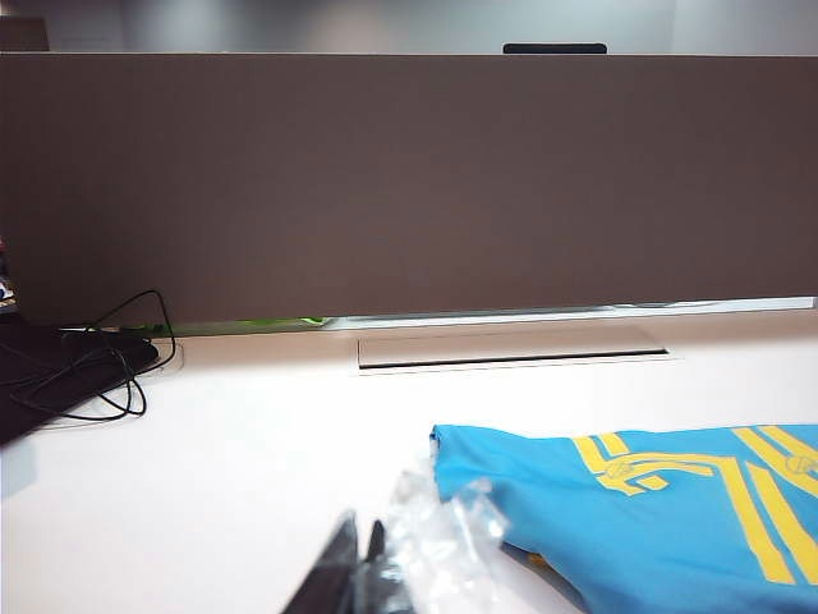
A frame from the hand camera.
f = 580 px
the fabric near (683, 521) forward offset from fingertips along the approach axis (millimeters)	198
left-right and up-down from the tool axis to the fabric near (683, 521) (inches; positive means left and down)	(-7, 9)
